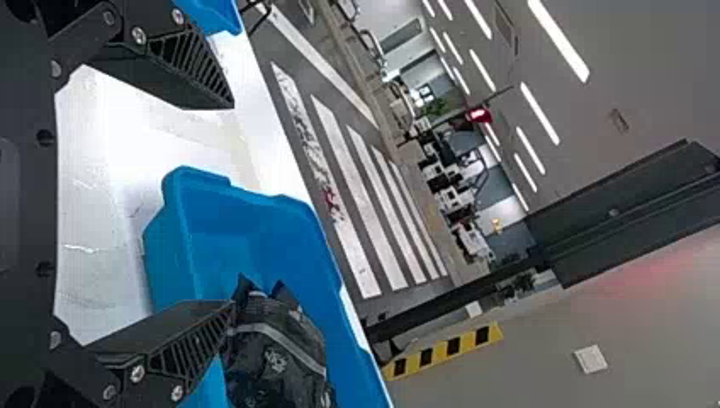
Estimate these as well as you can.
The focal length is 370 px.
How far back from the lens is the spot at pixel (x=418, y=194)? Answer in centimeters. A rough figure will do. Roughly 768 cm from the viewpoint.
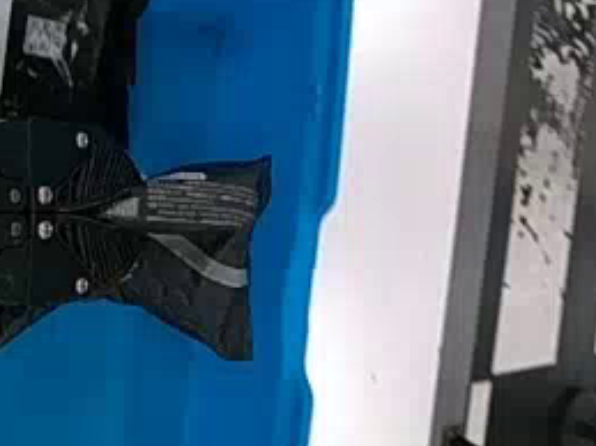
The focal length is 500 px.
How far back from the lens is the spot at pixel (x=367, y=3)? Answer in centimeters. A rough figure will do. Roughly 33 cm from the viewpoint.
